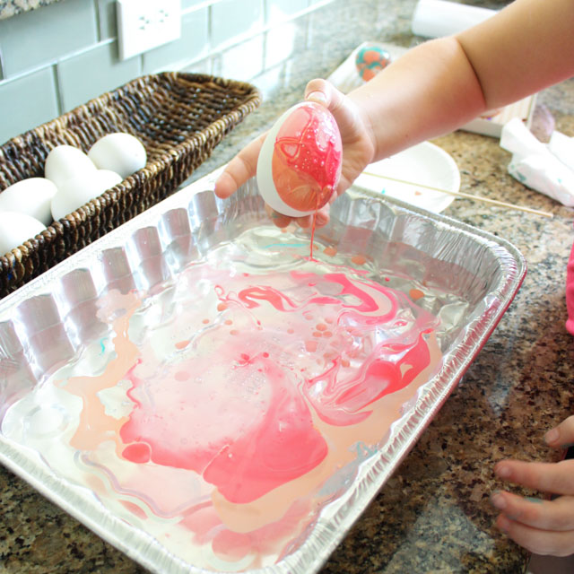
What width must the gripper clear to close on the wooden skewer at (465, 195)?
The true width of the wooden skewer at (465, 195) is 3 millimeters.
